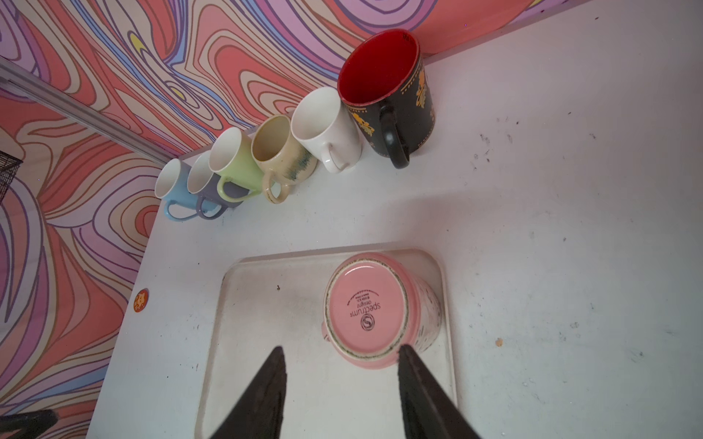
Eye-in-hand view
Identify which of the handle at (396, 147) and the beige mug at (286, 162) is farther from the gripper's fingertips. -> beige mug
Which is closer to the robot gripper's fingertips: the white mug at (316, 115), or the pink mug at (382, 311)? -> pink mug
Against the black mug at (382, 81), is the handle down or up in the picture? -> down
If the robot's other arm moved the black mug at (382, 81) into line with this gripper, toward which side of the image would it move it? -> left
Is the black mug at (382, 81) supposed to come closer to the camera or go farther from the camera to get to the pink mug at (382, 311)? -> closer
